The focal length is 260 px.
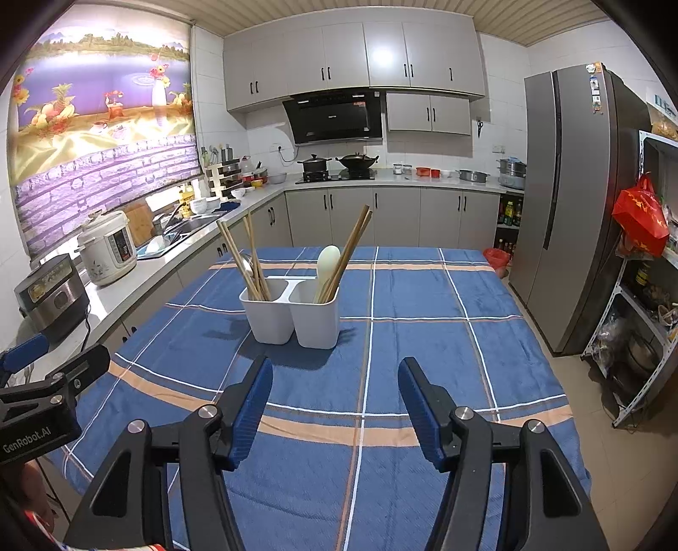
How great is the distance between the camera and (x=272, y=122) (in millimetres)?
2314

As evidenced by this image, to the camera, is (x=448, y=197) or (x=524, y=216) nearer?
(x=524, y=216)

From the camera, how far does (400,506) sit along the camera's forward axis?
19.8 centimetres

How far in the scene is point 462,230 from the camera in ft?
6.999

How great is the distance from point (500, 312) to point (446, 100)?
2293mm

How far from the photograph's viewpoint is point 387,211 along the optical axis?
216.6 cm

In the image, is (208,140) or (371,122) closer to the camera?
(208,140)

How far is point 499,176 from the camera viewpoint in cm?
202.8

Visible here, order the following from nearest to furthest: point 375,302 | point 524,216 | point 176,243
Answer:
point 375,302, point 176,243, point 524,216

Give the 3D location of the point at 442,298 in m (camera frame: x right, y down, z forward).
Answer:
(0.221, 0.011, 0.506)

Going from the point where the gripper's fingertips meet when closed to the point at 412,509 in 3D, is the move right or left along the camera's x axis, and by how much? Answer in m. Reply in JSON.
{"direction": "right", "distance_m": 0.079}

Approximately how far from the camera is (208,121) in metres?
1.705

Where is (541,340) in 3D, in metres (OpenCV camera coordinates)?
(1.372, 0.317, 1.304)

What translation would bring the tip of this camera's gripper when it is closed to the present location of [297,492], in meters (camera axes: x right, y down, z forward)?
(-0.042, 0.182, 0.093)

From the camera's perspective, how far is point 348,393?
339 mm

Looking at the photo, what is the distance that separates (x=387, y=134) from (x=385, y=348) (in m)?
2.525

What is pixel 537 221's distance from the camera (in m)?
1.357

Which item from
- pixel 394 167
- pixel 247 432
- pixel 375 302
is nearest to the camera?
pixel 247 432

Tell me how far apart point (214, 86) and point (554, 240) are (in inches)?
118.04

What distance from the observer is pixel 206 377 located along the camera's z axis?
0.371 m

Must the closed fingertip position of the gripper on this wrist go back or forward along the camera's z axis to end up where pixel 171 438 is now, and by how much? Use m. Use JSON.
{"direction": "back", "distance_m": 0.065}

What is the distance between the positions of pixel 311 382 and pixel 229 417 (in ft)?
0.974

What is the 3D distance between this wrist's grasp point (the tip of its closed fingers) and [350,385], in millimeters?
242

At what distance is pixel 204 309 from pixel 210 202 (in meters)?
1.501

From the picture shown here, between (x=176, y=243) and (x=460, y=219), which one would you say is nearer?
(x=176, y=243)

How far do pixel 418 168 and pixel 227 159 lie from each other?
1886 mm

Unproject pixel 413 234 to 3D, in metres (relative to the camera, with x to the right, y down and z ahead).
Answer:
(0.709, -0.533, 2.242)
